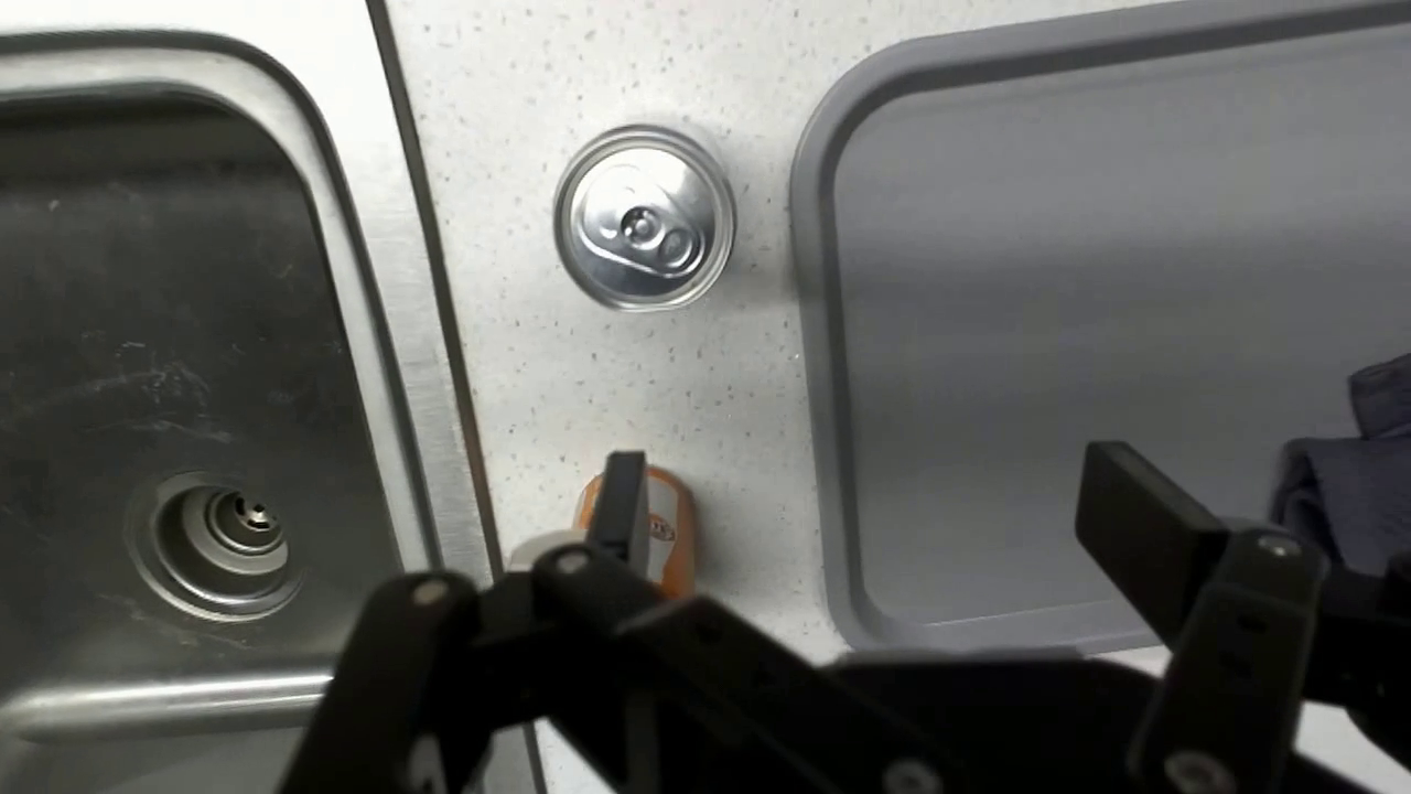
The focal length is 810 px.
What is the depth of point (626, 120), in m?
0.327
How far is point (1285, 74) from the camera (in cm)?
32.7
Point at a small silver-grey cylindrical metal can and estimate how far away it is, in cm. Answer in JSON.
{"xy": [644, 205], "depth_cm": 23.3}
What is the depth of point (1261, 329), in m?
0.369
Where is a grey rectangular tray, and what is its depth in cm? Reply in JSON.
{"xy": [1099, 189], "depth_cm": 34.2}
